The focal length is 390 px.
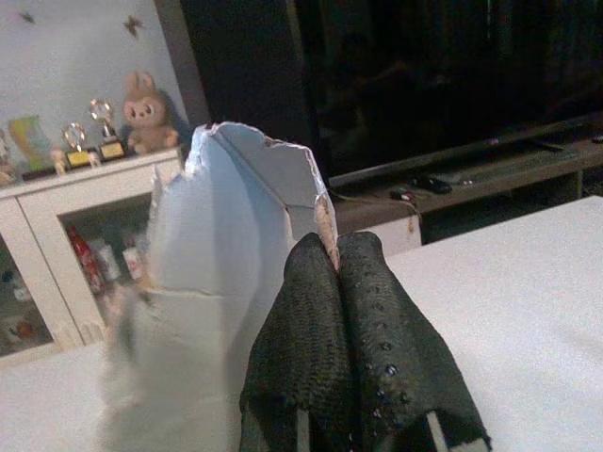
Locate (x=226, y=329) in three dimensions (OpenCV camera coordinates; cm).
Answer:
(-2.4, 3.2, 11.9)

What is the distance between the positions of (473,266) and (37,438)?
1.527ft

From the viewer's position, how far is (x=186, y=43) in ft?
2.866

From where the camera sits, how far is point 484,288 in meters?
0.399

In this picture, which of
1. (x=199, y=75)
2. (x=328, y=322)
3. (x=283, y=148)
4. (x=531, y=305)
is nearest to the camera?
(x=328, y=322)

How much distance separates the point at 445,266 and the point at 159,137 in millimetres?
906

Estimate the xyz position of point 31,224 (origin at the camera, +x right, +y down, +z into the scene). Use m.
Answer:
(-0.615, -0.004, 0.852)

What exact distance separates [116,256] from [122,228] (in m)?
0.075

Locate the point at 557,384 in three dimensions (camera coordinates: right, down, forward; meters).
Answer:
(0.177, 0.111, 0.266)

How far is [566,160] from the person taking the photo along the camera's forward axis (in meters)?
1.110

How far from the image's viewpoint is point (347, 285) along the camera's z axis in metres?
0.073

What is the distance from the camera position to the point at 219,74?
34.31 inches

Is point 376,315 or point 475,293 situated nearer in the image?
point 376,315

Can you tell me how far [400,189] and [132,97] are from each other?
31.50 inches

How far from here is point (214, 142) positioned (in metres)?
0.121

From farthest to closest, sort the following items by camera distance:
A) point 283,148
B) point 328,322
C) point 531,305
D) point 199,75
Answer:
point 199,75, point 531,305, point 283,148, point 328,322

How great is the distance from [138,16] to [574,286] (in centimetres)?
121.6

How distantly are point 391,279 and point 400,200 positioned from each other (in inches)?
40.38

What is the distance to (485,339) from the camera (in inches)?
12.83

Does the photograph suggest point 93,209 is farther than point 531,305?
Yes

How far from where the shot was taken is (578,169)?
1103mm

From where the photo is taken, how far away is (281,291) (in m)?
0.073

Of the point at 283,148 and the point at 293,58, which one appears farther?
the point at 293,58
